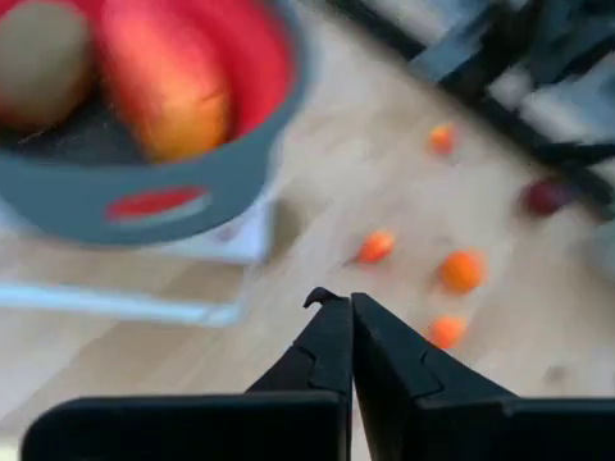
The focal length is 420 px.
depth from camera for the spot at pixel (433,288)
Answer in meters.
Approximately 0.428 meters.

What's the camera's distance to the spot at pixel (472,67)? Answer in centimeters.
Approximately 57.4 centimeters.

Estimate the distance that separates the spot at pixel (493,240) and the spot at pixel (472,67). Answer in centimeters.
Approximately 25.4 centimeters.

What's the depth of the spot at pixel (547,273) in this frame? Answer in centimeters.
Approximately 48.2 centimeters.

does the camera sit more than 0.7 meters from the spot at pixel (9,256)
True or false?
False.

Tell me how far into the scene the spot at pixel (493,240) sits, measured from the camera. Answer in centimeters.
Approximately 48.6 centimeters.

